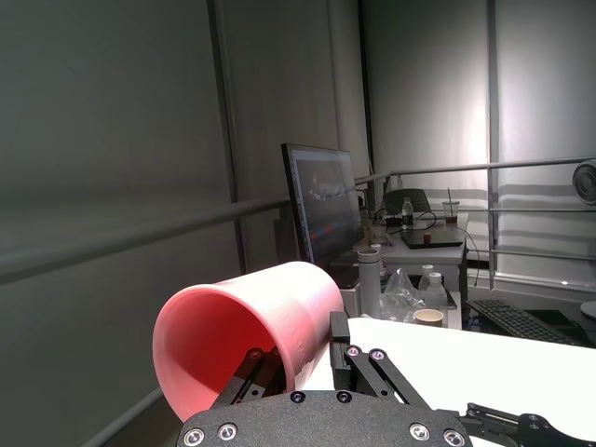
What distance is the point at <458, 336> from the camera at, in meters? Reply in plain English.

Measured from the camera, the point at <458, 336> is 0.649 m away.

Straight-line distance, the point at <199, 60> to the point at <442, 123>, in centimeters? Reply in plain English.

As the crow flies, the point at <199, 60> to the point at <442, 123> is 217.0 cm.

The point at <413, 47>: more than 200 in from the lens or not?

No

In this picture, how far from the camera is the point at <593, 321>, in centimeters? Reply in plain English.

The distance between the lens and the point at <593, 321> is 192.6 cm.

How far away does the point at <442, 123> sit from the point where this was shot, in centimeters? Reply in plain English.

The z-distance from the camera to the point at <442, 123> is 277.7 cm.

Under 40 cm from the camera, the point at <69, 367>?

No

